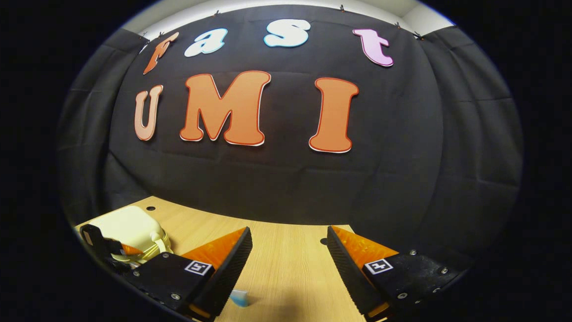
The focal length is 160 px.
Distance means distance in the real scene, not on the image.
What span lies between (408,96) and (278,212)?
2.594 ft

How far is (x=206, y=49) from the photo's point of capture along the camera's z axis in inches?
18.12

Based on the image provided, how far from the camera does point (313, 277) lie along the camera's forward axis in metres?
0.329

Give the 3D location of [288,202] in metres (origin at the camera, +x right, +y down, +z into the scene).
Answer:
(0.008, 0.181, 0.598)

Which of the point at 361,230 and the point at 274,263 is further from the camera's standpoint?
the point at 361,230

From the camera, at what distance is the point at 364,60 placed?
1.479ft

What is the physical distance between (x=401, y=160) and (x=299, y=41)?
2.226ft

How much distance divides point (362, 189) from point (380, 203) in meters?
0.131

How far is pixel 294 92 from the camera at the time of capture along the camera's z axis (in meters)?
0.493

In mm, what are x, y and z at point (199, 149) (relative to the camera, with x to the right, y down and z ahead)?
(-336, -49, 549)

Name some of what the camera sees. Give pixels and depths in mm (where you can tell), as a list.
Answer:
- black cloth wall [286,174]: 564 mm
- blue product [239,299]
- suitcase [127,226]

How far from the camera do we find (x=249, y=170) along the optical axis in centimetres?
56.6

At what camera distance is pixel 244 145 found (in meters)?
0.539

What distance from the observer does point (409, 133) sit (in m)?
0.502

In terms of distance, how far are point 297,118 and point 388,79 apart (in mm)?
436

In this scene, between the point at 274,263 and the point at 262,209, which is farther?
the point at 262,209

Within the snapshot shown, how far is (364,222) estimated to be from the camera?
23.99 inches

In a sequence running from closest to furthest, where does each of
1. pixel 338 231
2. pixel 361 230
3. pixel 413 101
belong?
pixel 338 231, pixel 413 101, pixel 361 230
